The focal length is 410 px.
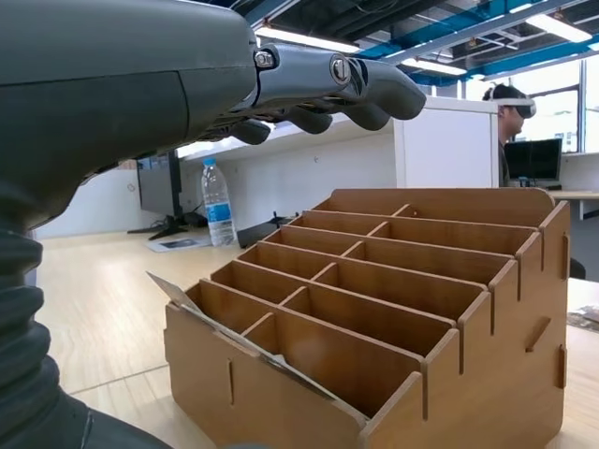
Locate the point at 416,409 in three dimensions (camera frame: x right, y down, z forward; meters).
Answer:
(0.040, 0.063, 0.136)

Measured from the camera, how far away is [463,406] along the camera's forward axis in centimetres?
15.3

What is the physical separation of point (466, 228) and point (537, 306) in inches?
2.02

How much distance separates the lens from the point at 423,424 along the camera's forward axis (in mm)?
139

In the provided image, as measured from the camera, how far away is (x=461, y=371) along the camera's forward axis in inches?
5.92

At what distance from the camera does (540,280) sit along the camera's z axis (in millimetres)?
183

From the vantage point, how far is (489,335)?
0.524ft

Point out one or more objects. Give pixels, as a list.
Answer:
- wooden card rack [404, 318]

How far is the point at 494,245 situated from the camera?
201mm

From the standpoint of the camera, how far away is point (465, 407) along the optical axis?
154 mm

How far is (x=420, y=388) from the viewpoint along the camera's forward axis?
137 mm

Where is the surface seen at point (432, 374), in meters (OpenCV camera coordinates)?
(0.047, 0.053, 0.140)
